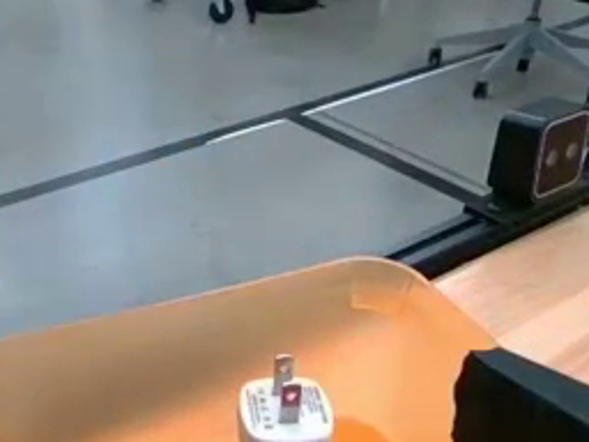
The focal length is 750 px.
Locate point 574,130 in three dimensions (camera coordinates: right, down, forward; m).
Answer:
(0.146, -0.049, 0.439)

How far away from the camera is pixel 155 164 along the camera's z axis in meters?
2.379

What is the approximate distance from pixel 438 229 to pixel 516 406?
1.107 ft

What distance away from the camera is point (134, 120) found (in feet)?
8.620

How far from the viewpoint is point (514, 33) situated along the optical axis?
331.0 cm

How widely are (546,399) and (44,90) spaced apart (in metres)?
2.976

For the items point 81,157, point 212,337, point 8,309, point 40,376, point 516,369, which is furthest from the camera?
point 81,157

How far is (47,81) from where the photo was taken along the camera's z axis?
2938 mm

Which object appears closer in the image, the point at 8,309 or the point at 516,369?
the point at 516,369

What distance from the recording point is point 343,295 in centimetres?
27.2

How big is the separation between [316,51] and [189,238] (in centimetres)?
158.8

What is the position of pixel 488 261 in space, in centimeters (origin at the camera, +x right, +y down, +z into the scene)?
(9.6, 2.1, 40.9)

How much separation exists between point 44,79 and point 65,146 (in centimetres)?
67.6

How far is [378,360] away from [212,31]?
3.442 m

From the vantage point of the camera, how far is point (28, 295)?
1.737 metres

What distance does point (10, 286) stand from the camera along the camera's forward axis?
69.32 inches

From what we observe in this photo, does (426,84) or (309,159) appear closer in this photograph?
(309,159)

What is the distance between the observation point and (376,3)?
13.052 feet

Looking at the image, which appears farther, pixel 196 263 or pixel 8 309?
pixel 196 263

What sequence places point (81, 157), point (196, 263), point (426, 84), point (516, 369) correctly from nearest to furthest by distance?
point (516, 369) < point (196, 263) < point (81, 157) < point (426, 84)

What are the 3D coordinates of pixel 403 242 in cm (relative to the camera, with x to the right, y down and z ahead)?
(5.5, 1.2, 41.2)

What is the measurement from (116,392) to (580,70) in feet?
10.430

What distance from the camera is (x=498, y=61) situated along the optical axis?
3138 mm
